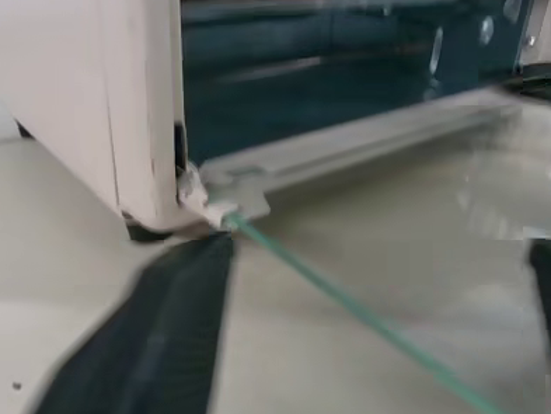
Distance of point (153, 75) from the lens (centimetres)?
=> ~18 cm.
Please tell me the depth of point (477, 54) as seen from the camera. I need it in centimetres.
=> ~33 cm.
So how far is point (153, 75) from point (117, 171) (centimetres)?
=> ~5 cm.
